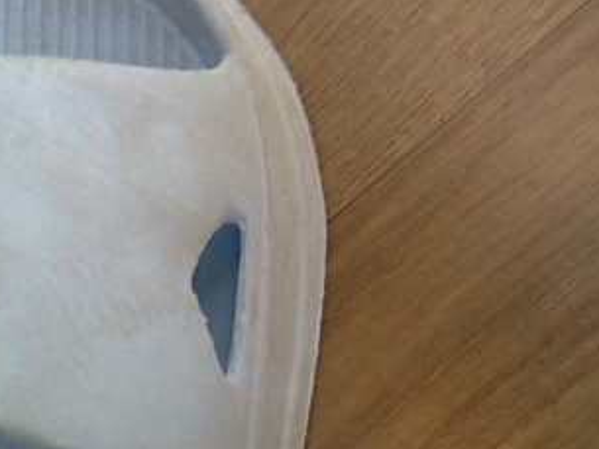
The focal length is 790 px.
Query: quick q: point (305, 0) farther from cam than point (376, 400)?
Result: Yes.
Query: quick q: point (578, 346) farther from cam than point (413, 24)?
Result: No.
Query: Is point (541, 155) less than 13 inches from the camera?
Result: Yes.
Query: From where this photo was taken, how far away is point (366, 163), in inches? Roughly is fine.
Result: Roughly 7 inches.
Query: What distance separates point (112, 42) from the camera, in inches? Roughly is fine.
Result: Roughly 6 inches.
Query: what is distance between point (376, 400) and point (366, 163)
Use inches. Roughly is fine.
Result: Roughly 2 inches.
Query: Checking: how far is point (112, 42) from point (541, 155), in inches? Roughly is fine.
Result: Roughly 4 inches.
